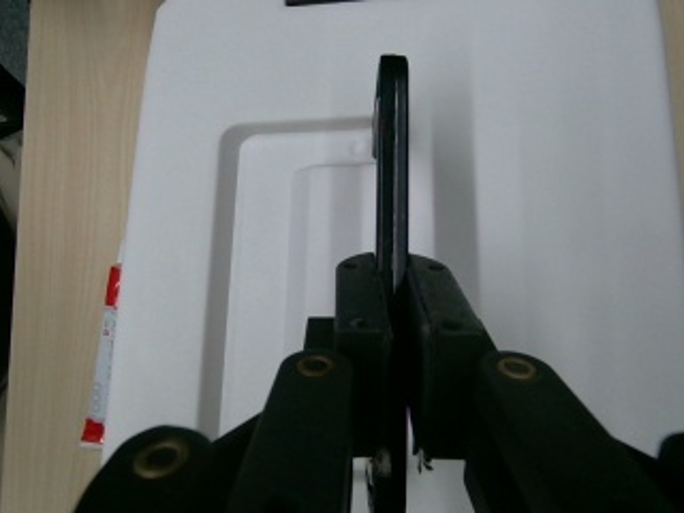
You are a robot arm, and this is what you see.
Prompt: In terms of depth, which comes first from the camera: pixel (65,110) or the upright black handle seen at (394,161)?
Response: Should be the upright black handle seen at (394,161).

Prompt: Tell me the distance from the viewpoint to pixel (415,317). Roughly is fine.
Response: That's 8 cm.

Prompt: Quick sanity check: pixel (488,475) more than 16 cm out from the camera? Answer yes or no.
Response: no

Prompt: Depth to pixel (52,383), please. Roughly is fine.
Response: Estimated at 31 cm.

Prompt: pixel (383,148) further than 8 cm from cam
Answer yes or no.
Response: yes

